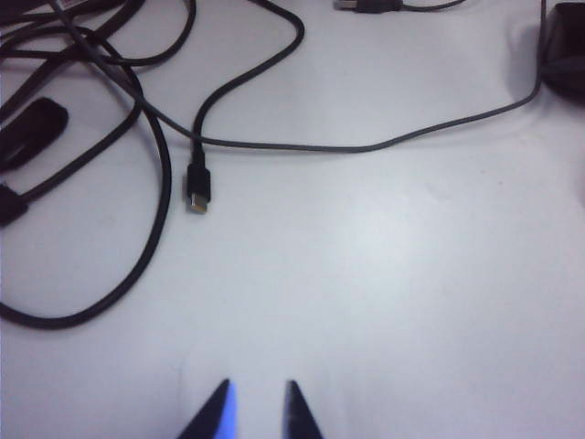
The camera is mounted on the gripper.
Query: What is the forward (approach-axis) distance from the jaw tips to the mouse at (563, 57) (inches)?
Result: about 7.1 in
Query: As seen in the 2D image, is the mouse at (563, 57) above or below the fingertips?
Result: above
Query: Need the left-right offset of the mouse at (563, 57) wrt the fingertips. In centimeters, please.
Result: 15.2 cm right
